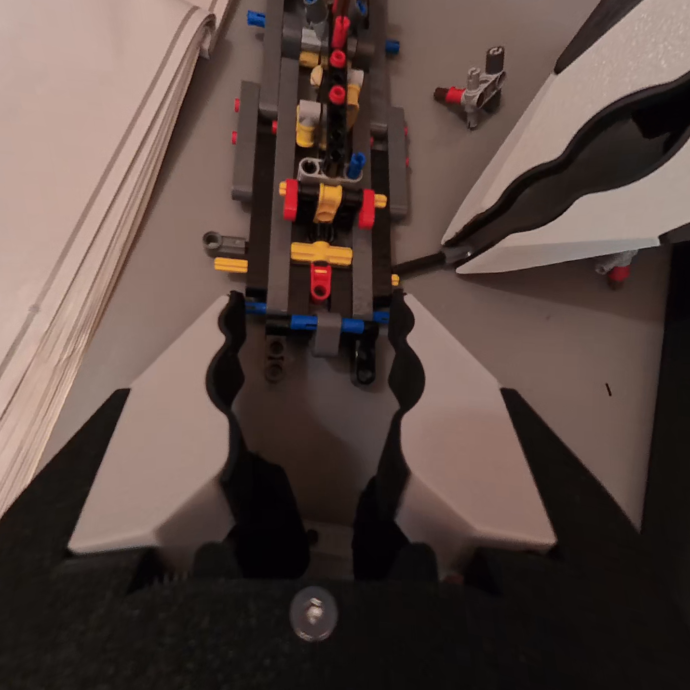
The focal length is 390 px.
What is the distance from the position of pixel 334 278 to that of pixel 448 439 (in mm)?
86

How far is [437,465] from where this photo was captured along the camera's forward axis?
76mm

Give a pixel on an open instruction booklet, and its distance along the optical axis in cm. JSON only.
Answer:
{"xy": [33, 130], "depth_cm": 14.0}

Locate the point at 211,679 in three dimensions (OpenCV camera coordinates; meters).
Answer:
(-0.015, 0.038, 0.043)

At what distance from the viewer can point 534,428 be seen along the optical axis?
8.5cm

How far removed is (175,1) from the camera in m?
0.157

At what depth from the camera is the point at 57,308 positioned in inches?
5.24

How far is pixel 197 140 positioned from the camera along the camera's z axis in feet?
0.529

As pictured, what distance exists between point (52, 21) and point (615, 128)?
0.850 ft

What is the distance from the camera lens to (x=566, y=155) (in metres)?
0.132

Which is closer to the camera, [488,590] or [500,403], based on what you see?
[488,590]

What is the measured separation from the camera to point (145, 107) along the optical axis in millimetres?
148

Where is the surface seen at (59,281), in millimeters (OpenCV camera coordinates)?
(-105, -23, 135)

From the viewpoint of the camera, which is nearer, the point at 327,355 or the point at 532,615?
the point at 532,615

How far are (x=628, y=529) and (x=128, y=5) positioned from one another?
0.762 ft

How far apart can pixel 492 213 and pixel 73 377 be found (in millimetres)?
163

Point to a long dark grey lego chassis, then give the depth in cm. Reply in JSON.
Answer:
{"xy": [323, 160], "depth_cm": 13.9}

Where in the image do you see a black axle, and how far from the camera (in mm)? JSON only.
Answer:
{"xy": [418, 264], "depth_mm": 163}

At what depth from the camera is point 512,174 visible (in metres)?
0.141

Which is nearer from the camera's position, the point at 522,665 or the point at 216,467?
the point at 522,665
